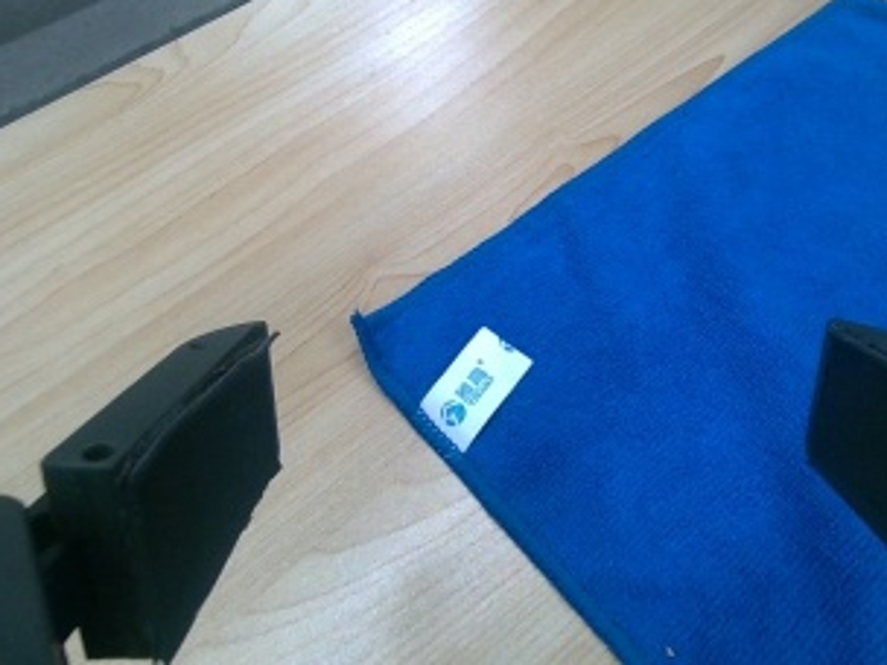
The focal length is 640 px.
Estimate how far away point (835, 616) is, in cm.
16.6
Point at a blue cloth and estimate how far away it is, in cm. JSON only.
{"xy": [856, 188], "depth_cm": 23.9}
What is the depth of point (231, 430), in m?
0.084
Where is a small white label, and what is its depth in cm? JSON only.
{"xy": [488, 368], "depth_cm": 20.6}
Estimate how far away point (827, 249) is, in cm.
22.5
